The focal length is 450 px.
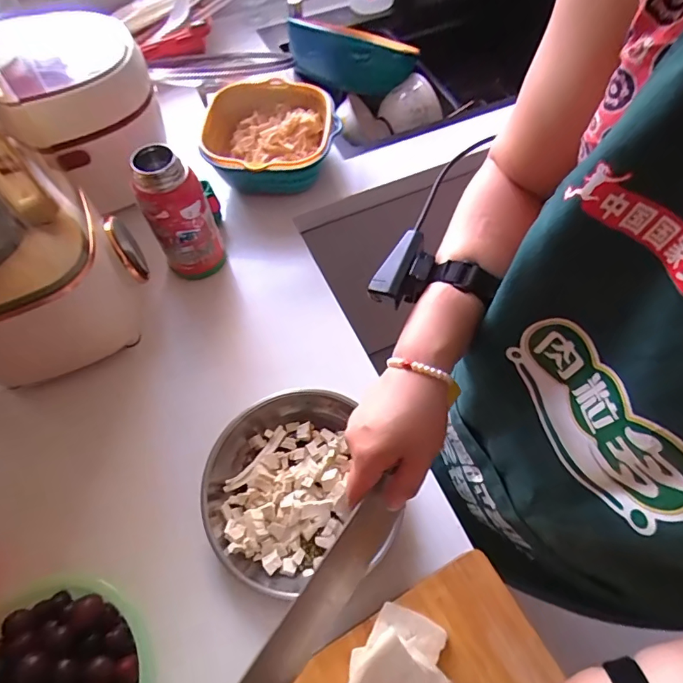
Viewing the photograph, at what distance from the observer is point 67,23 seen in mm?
658

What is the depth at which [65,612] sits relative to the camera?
41.1cm

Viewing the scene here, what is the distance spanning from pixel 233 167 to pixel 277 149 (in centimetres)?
11.2

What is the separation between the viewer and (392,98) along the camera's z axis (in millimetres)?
887

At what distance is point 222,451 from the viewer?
51.2 cm

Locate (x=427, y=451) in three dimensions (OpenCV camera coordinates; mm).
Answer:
(67, 85, 347)

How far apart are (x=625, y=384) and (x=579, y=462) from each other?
8.7 centimetres

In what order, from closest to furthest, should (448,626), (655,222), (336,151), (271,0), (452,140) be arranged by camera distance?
(655,222), (448,626), (336,151), (452,140), (271,0)

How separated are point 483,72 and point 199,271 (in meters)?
1.051

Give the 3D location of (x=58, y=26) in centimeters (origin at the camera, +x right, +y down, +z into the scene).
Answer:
(-41.8, -46.5, 65.7)

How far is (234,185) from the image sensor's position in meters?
0.680

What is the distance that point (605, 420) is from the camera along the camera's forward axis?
30.0cm

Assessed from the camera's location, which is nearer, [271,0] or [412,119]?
[412,119]

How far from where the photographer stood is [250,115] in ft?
2.529

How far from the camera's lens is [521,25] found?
3.854 ft

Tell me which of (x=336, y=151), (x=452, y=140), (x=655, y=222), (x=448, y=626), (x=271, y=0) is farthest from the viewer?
(x=271, y=0)

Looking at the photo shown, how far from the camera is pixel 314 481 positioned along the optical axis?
491mm

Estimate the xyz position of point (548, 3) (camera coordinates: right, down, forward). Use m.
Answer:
(0.540, -0.881, 1.160)

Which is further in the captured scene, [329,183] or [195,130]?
[195,130]

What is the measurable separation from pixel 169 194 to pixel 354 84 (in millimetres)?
529

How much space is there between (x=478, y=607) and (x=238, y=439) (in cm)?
30.7

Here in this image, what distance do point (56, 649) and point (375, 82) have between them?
0.979 m
